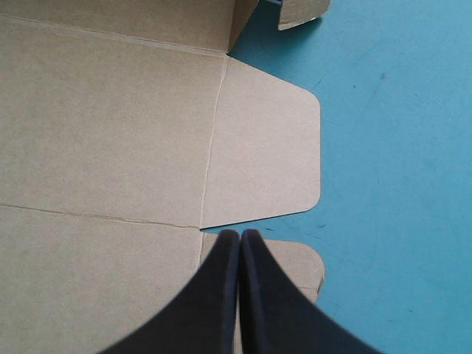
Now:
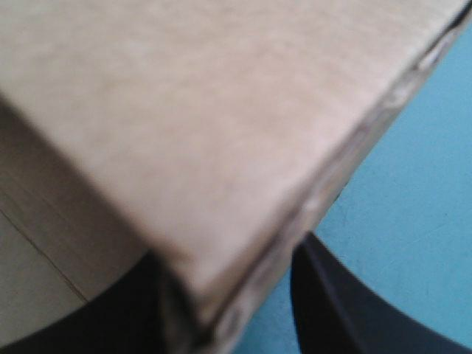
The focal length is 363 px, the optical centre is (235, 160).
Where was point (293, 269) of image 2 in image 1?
on the gripper
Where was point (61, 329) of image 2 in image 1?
on the gripper
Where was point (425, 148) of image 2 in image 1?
out of view
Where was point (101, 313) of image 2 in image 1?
on the gripper
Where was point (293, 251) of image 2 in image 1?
on the gripper
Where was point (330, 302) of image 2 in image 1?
on the gripper
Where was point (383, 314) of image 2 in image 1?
on the gripper
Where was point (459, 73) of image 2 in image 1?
out of view
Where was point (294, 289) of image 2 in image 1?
on the gripper
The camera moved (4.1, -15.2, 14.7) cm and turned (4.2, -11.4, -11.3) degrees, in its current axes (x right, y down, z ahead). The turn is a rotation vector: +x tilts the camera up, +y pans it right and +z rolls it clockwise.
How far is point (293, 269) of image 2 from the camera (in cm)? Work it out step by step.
Match in image 1: it moves with the camera, so can't triangulate
Estimated depth: about 11.3 cm
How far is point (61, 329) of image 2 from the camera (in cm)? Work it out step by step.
Match in image 1: it moves with the camera, so can't triangulate
Estimated depth: about 6.5 cm
